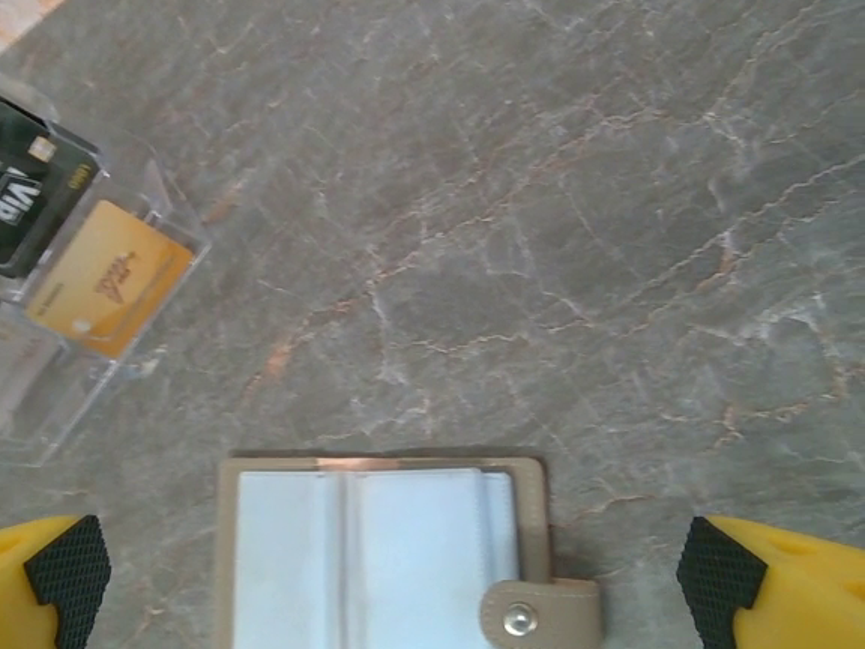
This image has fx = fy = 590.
With respect to the gripper, is the orange card @ x=119, y=268 located on the left or on the right?
1. left 2. right
1.
What's the planar correction from the current tool axis to the card holder @ x=379, y=574?
1. left by 0.5 cm and up by 11.7 cm 2. left by 0.5 cm and down by 11.7 cm
2.
Relative to where the hand is now, is the black VIP card @ x=15, y=178 left or right?
1. left 2. right
1.
How far in the gripper's pointing direction does the black VIP card @ x=15, y=178 lie beyond the fingertips?
1. 44.8 cm 2. 84.1 cm 3. 23.8 cm
3.
Suppose you drive the end effector forward by 20 cm. Would you still come up short of the card holder @ x=379, y=574?
1. Yes 2. No
2.
wrist camera vertical offset from the gripper axis to the black VIP card @ x=15, y=178
Up by 0.7 cm
What depth would a depth sensor at the camera report for the orange card @ x=119, y=268?
1. 50.5 cm 2. 32.2 cm 3. 79.1 cm 4. 124.0 cm
2.
